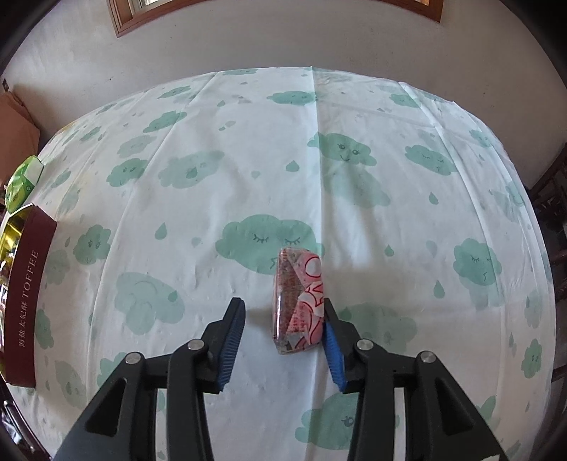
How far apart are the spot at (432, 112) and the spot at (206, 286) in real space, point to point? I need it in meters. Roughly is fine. They're about 0.39 meters apart.
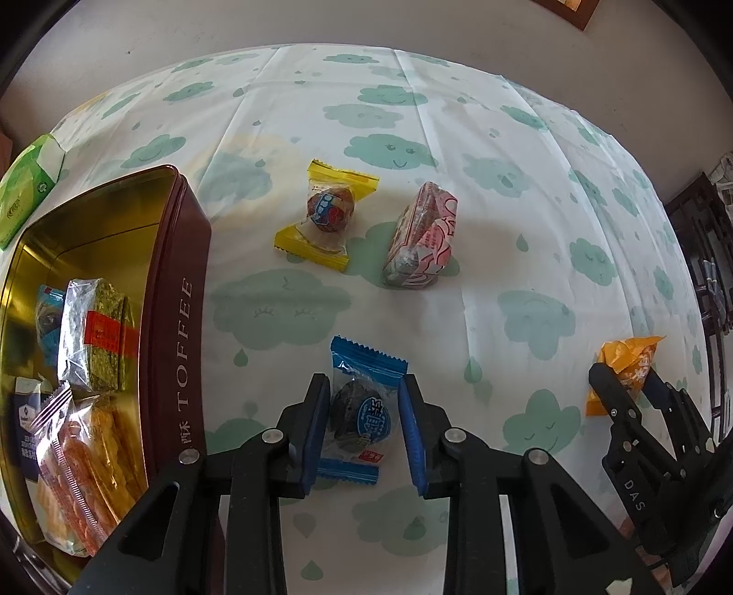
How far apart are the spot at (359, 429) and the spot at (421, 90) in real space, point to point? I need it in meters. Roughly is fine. They're about 0.32 meters apart.
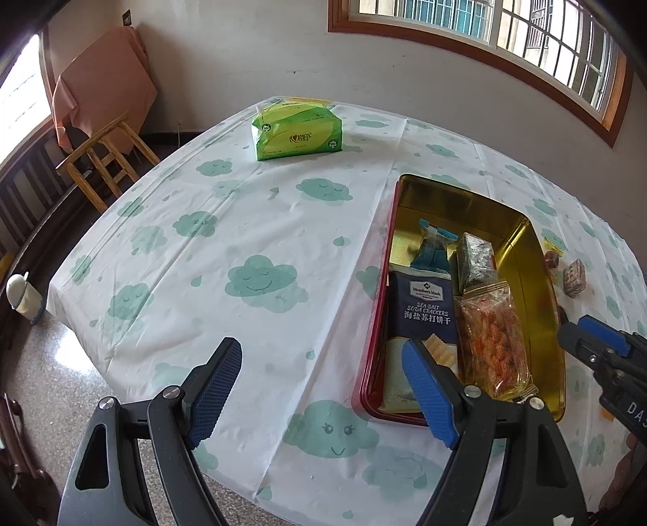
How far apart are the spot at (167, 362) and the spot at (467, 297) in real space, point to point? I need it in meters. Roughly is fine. They're about 0.25 meters apart.
